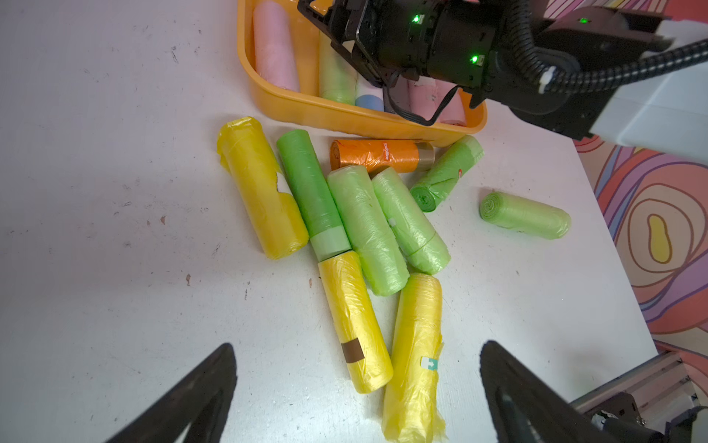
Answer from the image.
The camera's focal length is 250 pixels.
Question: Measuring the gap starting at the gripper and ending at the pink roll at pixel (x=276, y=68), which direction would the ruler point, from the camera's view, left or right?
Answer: Left.

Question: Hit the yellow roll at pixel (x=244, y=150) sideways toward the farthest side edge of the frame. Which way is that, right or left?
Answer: Right.

